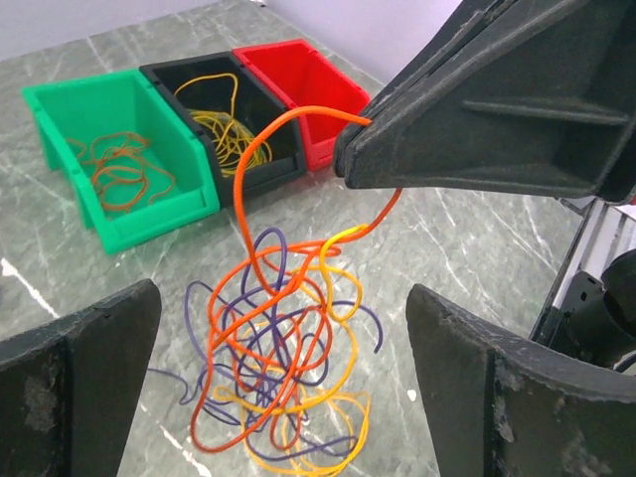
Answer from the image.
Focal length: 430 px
To lose sight of the green plastic bin located at x=87, y=108 as quickly as possible by panning, which way should the camera go, left or right? right
Moving sideways, through which edge could the green plastic bin located at x=87, y=108 leave the frame after the shorter trip: left or right? left
